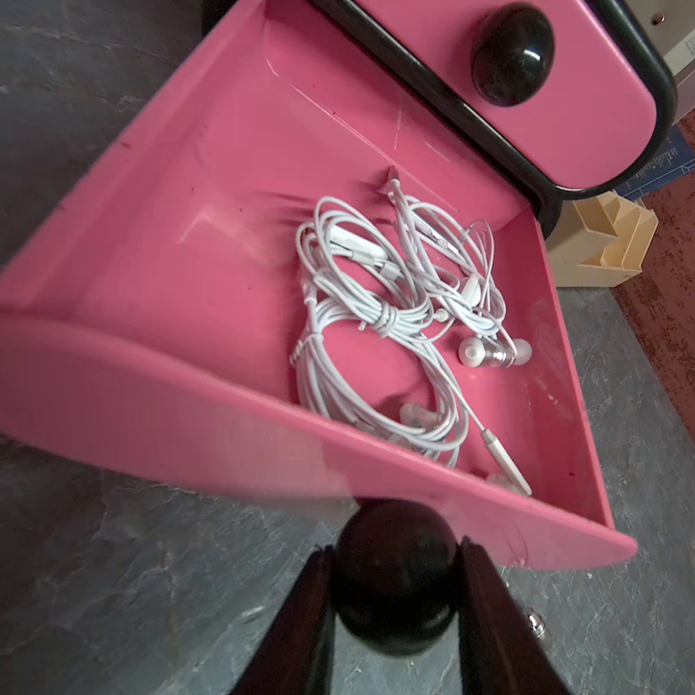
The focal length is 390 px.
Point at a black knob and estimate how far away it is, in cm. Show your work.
Location: (515, 44)
Edges: (475, 45), (551, 65)
Size in pixels = sqrt((551 - 475)^2 + (65 - 45)^2) = 79 px
Real size ≈ 2.9 cm
Depth = focal length * real size / size in pixels = 390 * 2.9 / 79 = 14.3 cm
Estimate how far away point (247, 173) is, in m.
0.149
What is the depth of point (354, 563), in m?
0.083
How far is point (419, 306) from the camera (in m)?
0.159
